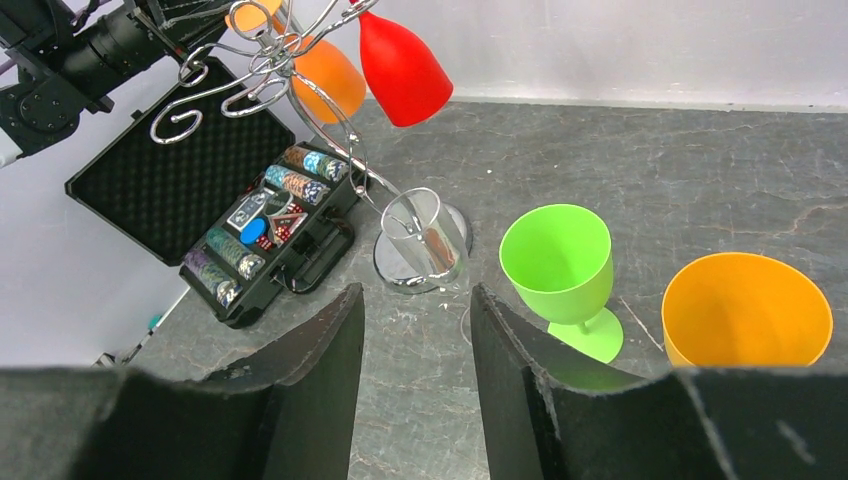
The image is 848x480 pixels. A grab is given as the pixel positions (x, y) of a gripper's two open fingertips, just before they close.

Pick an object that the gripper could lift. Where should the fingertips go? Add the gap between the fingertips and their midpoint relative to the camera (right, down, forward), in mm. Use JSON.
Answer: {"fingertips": [[505, 285], [621, 273]], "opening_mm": 90, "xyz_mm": [110, 30, 343]}

